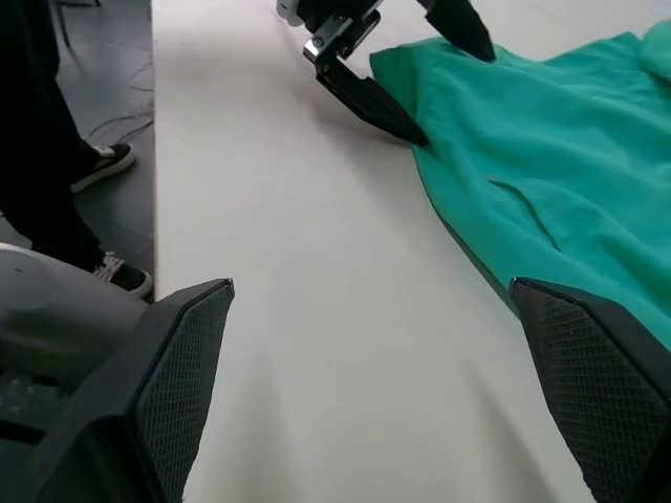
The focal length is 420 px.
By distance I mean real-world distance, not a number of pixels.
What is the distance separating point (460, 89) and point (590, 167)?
3.30 inches

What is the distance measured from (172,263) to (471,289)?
13.5 cm

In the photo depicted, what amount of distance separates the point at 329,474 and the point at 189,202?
142 mm

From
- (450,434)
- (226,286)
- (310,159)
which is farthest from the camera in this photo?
(310,159)

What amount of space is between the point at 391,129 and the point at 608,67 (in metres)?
0.21

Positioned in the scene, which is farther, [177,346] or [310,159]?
[310,159]

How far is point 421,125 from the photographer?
24.4 cm

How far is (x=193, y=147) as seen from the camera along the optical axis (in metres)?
0.23

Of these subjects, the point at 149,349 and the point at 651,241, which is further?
the point at 651,241

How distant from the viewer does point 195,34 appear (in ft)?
1.06

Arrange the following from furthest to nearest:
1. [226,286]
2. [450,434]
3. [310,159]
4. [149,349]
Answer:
[310,159]
[450,434]
[226,286]
[149,349]

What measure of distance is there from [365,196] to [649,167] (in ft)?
0.53

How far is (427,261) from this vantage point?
0.639 feet

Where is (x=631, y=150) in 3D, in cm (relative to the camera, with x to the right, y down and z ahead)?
(17.7, -5.9, 23.9)

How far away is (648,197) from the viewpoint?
0.20 metres

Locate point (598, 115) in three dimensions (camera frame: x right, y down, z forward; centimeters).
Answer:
(16.3, -8.2, 24.7)

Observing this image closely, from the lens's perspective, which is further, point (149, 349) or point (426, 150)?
point (426, 150)

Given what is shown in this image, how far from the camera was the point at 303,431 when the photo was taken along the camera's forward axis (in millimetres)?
140

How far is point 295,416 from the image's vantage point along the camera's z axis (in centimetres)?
14.3

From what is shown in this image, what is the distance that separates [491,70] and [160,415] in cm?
26.1

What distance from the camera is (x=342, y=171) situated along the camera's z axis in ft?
0.76

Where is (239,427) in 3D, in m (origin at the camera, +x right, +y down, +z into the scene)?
(-0.031, 0.060, 0.139)

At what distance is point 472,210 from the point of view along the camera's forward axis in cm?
19.5
